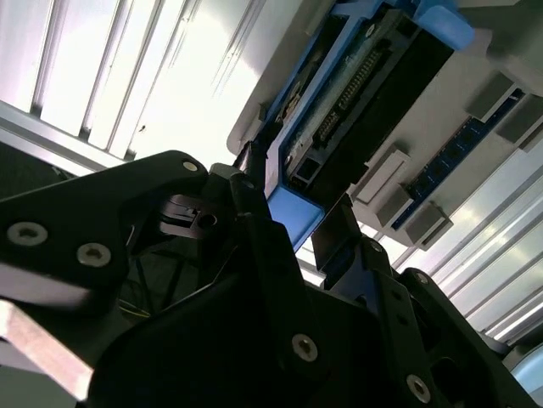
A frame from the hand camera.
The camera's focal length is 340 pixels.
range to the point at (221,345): 6.5 centimetres
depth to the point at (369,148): 12.1 centimetres
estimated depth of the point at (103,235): 6.8 centimetres
